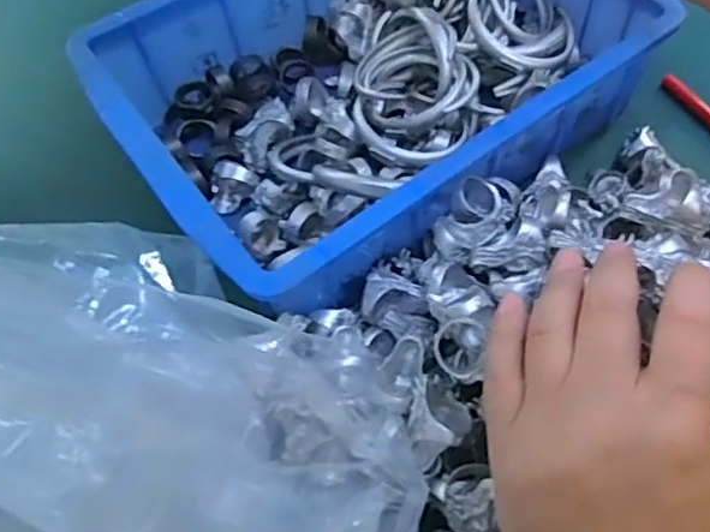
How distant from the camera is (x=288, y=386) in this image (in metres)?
0.322

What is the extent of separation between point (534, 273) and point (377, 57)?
0.187 metres

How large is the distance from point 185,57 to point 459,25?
177 millimetres

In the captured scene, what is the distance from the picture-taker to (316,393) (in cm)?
32.3

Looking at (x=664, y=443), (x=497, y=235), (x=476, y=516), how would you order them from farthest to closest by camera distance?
(x=497, y=235), (x=476, y=516), (x=664, y=443)

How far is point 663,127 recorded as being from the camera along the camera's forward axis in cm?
41.9

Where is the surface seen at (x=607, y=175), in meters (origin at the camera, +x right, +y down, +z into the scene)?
(0.147, -0.052, 0.374)

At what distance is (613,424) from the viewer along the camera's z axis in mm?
214

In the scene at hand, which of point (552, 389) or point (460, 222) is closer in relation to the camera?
point (552, 389)

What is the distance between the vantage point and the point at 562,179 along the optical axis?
1.262 feet

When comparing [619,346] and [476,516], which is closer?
[619,346]

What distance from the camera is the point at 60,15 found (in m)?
0.520

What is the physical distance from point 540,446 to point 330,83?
0.308 metres

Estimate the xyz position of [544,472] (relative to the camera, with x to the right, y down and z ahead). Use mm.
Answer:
(63, 68, 220)

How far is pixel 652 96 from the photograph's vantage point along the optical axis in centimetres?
43.8

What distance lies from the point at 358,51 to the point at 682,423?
315 mm

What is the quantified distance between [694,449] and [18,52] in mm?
501

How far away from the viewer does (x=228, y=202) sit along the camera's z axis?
0.410m

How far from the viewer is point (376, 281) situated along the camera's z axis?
34.3cm

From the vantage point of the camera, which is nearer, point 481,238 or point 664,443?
point 664,443

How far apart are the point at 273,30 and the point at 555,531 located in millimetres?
353

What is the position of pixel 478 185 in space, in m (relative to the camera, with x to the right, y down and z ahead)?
(0.068, -0.044, 0.358)

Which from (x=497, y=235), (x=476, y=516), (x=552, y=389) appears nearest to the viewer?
(x=552, y=389)
